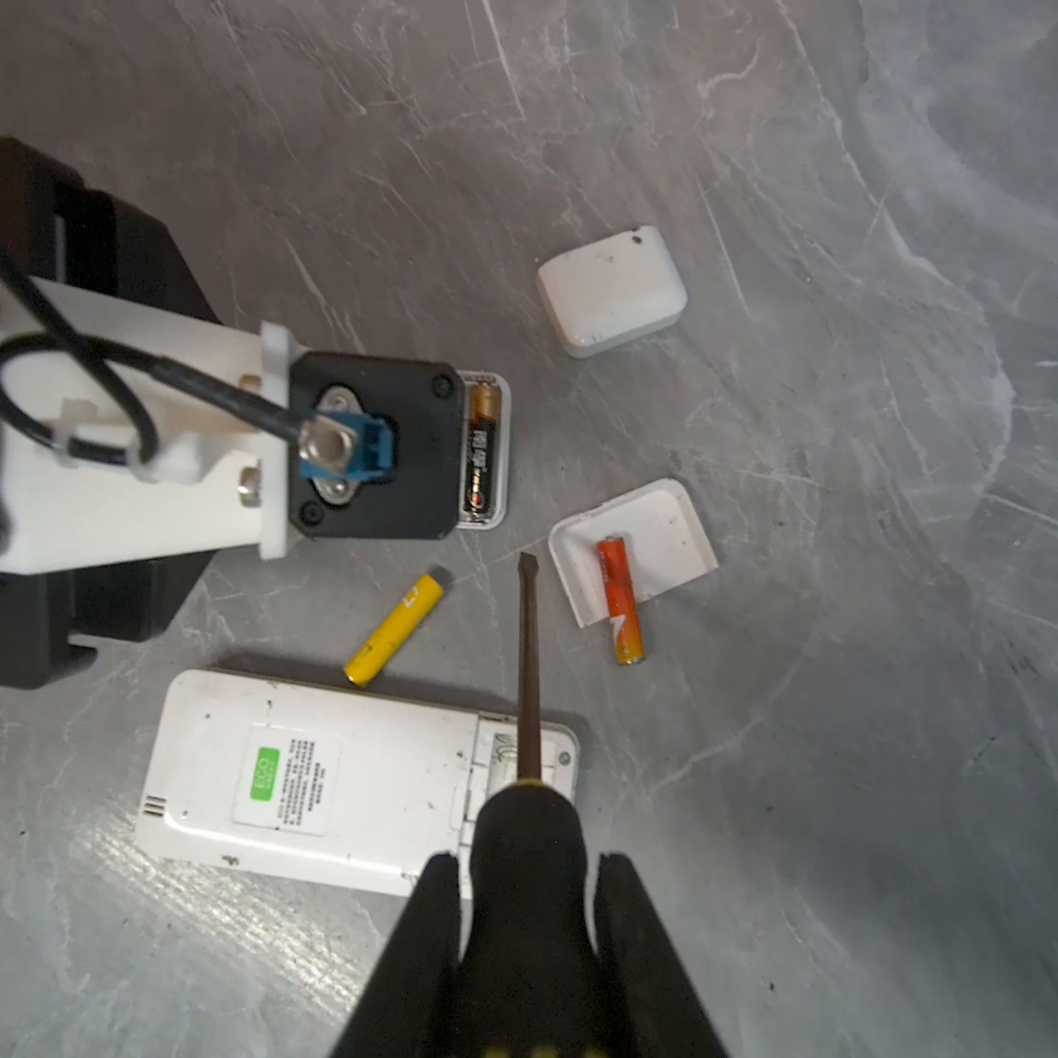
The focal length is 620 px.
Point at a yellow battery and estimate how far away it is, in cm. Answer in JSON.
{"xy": [423, 598], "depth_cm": 21.9}
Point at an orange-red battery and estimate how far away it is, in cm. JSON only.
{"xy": [612, 552], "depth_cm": 22.4}
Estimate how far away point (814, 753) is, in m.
0.224
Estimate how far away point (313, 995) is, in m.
0.201
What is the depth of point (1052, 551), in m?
0.243
